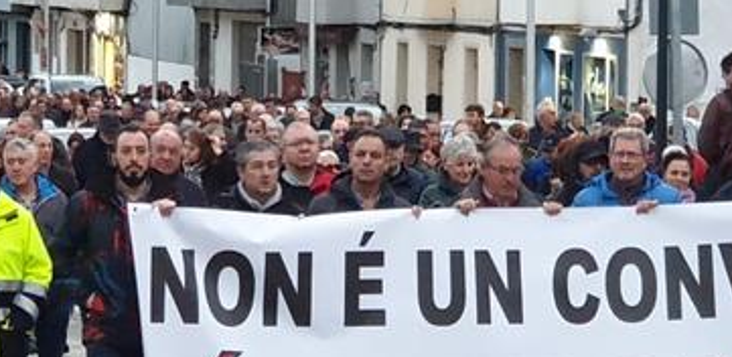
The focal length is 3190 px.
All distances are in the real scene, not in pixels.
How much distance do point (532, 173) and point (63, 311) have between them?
14.0 m

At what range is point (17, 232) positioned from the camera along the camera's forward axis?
1337cm

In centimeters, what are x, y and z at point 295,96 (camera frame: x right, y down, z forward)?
(-148, -172, 6670)

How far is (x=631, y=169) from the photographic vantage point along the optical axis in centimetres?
1449

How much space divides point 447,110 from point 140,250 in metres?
50.7

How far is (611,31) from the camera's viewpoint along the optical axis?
55.2 meters

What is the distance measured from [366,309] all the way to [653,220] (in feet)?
4.54

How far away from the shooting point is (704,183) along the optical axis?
1874cm

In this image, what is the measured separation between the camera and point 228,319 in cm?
1381

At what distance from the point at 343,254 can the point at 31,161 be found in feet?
10.9

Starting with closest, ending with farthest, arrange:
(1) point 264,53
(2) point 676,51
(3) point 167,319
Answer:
(3) point 167,319
(2) point 676,51
(1) point 264,53

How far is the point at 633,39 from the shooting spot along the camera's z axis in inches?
2143

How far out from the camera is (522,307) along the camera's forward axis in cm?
1412

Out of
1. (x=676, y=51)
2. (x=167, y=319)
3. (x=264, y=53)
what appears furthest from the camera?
(x=264, y=53)

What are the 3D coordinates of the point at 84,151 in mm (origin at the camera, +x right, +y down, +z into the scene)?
(-1685, -164, 19054)

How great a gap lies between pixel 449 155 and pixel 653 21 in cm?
3495

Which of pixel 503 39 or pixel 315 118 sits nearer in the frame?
pixel 315 118

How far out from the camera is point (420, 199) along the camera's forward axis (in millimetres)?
15335

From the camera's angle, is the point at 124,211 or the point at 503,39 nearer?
the point at 124,211

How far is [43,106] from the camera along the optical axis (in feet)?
159

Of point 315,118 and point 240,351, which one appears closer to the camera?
point 240,351

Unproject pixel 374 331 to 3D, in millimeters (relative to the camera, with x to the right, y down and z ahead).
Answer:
(36, 670, 13970)

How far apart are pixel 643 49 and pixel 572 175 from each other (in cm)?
3285
